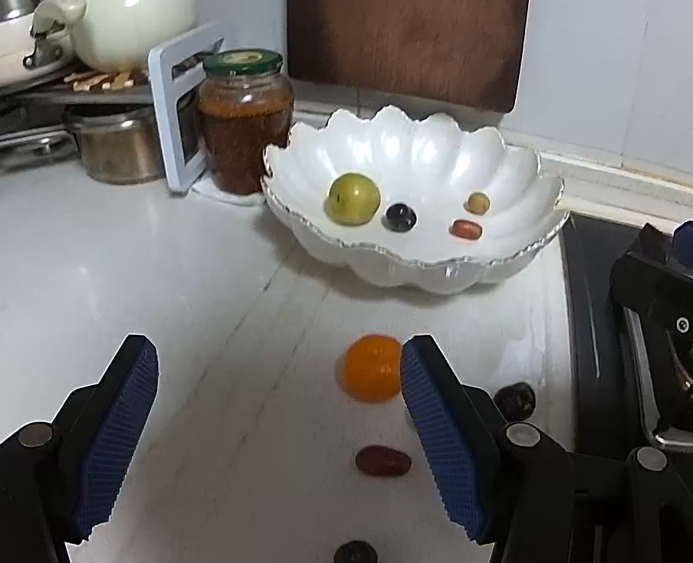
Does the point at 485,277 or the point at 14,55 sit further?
the point at 14,55

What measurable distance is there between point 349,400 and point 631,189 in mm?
437

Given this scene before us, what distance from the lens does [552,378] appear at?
32.7cm

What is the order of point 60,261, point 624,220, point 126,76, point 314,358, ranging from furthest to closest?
point 624,220, point 126,76, point 60,261, point 314,358

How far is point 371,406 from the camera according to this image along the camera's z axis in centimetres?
30.8

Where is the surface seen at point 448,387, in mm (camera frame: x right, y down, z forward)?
(22, 23, 98)

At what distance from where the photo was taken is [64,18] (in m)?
0.339

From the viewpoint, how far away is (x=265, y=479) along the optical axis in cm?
26.1

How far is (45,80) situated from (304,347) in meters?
0.445

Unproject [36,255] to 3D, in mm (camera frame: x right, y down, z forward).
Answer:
(-311, -19, 403)

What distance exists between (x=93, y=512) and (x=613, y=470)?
0.307 feet

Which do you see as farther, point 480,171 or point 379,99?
point 379,99

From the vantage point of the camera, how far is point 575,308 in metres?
0.376

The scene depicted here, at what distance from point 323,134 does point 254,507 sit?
0.382 meters

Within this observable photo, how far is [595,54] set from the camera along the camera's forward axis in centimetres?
43.0

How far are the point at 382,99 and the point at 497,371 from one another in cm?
35.9

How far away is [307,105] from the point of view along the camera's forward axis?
0.576 m

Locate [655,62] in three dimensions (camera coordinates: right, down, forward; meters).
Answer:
(0.364, -0.228, 0.409)

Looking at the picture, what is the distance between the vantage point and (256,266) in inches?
16.23

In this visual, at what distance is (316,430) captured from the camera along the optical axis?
11.43 inches

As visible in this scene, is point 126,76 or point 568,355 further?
point 126,76

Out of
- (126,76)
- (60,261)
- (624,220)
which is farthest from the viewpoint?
(624,220)

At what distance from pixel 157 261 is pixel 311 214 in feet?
0.499
